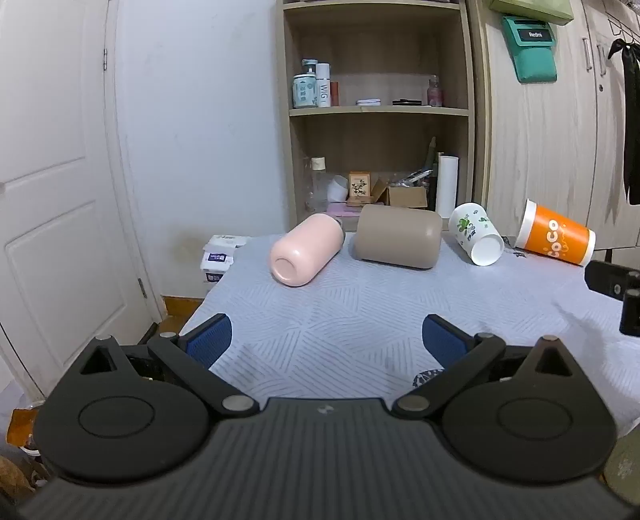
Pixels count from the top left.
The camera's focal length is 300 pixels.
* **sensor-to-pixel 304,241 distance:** 347 millimetres
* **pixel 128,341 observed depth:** 1150 millimetres
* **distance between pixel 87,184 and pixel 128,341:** 742 millimetres
